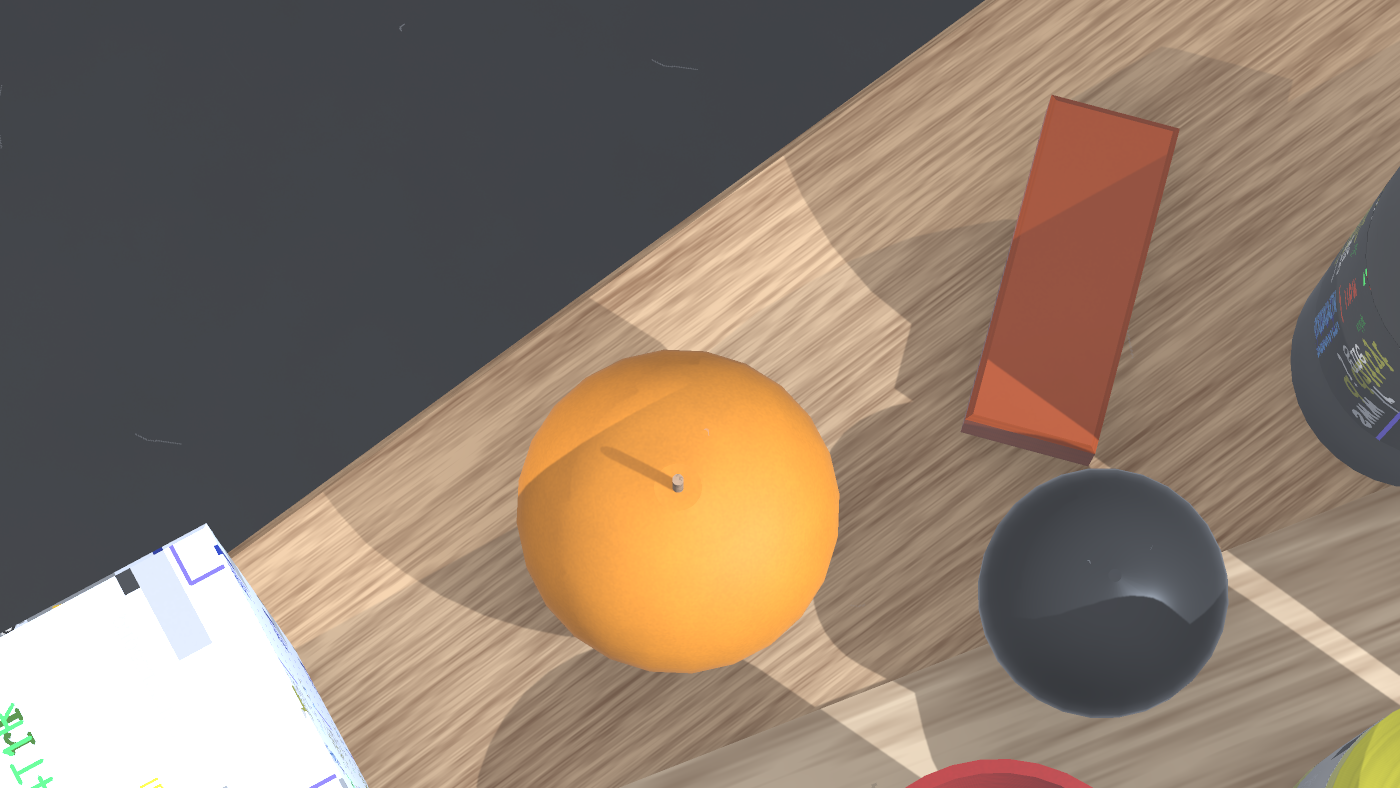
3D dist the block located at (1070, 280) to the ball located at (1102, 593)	87 millimetres
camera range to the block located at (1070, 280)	1009 millimetres
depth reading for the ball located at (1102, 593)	957 millimetres
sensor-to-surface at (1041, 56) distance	1039 millimetres
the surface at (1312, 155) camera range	1035 millimetres
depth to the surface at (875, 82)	1039 millimetres
